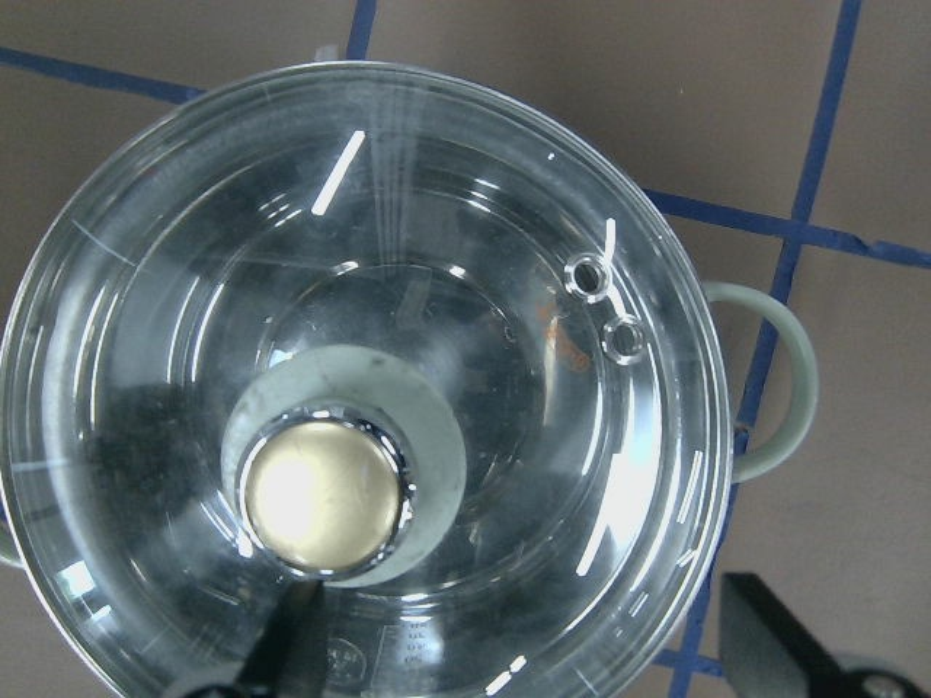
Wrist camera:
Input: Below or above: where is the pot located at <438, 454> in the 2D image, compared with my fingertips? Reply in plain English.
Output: In the 2D image, the pot located at <438, 454> is above the fingertips.
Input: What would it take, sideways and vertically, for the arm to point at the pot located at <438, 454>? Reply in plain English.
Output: The move is 0.8 inches left and 1.0 inches up.
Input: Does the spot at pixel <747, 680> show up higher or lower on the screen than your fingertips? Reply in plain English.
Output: In the camera image, the spot at pixel <747, 680> appears lower than the fingertips.
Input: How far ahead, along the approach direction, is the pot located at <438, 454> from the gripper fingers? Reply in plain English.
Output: Estimated 1.2 inches.
